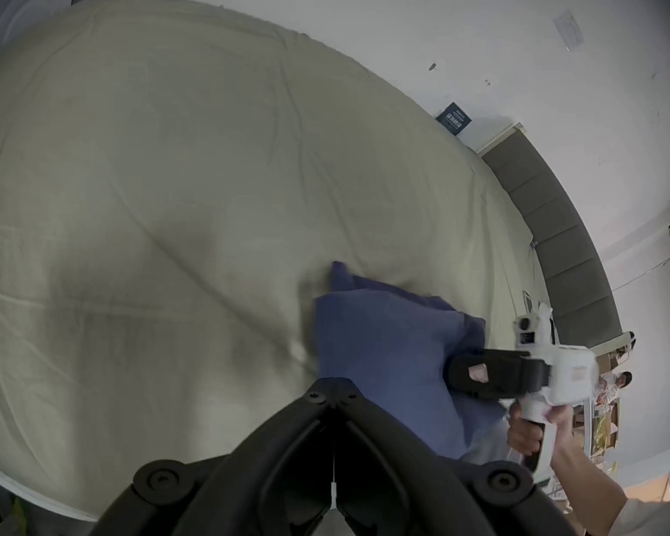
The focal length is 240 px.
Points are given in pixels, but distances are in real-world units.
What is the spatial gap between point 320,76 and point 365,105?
10.7 centimetres

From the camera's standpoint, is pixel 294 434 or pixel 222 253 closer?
pixel 294 434

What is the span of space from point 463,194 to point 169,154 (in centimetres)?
61.4

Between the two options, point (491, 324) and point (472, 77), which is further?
point (472, 77)

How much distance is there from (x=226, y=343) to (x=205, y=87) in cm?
27.3

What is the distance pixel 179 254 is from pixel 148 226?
31mm

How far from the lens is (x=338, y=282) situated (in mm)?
202

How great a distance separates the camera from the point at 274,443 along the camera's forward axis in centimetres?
5.9

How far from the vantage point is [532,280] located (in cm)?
70.7

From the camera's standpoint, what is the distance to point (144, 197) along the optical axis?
5.34 inches

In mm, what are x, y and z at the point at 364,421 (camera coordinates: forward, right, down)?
(71, 10, 51)

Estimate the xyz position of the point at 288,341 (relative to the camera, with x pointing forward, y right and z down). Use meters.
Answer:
(0.163, -0.032, 0.051)

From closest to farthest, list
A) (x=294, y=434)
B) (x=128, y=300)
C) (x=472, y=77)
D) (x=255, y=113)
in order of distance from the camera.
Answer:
(x=294, y=434) < (x=128, y=300) < (x=255, y=113) < (x=472, y=77)

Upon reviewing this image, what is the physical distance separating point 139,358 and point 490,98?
1.535 meters

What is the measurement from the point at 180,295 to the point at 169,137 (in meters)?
0.142

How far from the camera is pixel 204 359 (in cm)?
12.6

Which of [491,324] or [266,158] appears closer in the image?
[266,158]

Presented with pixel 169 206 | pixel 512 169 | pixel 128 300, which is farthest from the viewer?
pixel 512 169

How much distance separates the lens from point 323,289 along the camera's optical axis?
0.644ft

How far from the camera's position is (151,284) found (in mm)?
123

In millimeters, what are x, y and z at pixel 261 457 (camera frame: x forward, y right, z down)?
(52, -20, 52)

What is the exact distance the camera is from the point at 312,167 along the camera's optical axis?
249 millimetres

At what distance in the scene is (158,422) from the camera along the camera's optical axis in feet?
0.311
